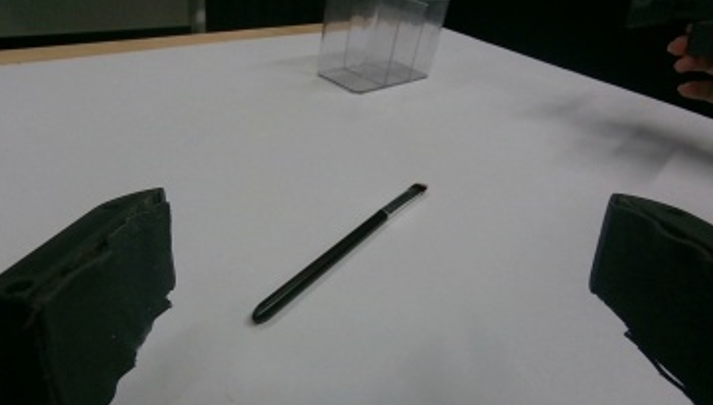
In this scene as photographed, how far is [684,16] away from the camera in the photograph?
38.7 centimetres

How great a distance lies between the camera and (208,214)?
23.1 cm

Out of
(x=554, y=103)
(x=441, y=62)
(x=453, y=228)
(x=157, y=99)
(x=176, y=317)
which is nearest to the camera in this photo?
(x=176, y=317)

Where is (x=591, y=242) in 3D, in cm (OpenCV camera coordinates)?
(14.8, 2.5, 27.4)

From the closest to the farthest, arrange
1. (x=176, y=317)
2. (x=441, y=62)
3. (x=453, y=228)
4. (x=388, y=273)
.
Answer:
1. (x=176, y=317)
2. (x=388, y=273)
3. (x=453, y=228)
4. (x=441, y=62)

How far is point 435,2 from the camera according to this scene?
16.87 inches

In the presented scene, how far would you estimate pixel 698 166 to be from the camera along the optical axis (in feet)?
1.343

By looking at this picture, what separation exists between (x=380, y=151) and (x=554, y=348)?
0.181m

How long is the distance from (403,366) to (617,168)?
0.992 feet

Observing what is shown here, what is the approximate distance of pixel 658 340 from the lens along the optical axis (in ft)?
0.254

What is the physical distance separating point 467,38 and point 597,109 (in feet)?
0.859

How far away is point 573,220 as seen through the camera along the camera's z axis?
29.3 centimetres

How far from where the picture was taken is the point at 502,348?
19.2 cm

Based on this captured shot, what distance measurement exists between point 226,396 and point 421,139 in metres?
0.258

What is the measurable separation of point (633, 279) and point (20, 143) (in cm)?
31.2

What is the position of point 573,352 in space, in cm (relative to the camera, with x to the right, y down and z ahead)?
(9.8, 6.8, 19.8)

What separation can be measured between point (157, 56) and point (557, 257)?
0.388 m

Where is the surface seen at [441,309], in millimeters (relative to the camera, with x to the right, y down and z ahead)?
(40, 50, 205)

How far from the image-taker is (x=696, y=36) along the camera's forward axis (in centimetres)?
32.6

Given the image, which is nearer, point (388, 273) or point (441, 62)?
point (388, 273)

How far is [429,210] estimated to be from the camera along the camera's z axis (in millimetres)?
271

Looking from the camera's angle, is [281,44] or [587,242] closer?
[587,242]

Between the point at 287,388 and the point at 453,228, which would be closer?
the point at 287,388
